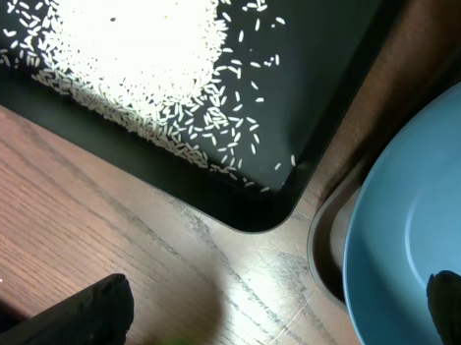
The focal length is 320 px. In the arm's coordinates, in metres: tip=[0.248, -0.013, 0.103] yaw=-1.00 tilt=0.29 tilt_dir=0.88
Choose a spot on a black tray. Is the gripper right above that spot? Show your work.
Black tray: pixel (328, 42)
Going straight down, the gripper lands at: (289, 215)
Offset right in the picture: about 0.019 m
Offset up in the picture: about 0.095 m
Picture right, in the arm's axes = (cos(yaw), sin(yaw)) = (cos(-1.00), sin(-1.00)) = (0.540, -0.841)
Picture up, in the arm's axes = (-sin(yaw), cos(yaw)) = (0.841, 0.540)
Move = offset right * picture right + offset up * picture up = 0.019 * (0.540, -0.841) + 0.095 * (0.841, 0.540) = (0.090, 0.035) m
Goal = tip + move = (0.248, -0.013) + (0.090, 0.035) = (0.338, 0.022) m
Distance to move = sqrt(0.090^2 + 0.035^2) = 0.097 m
Lined up (within 0.02 m)? 0.097 >= 0.02, so no
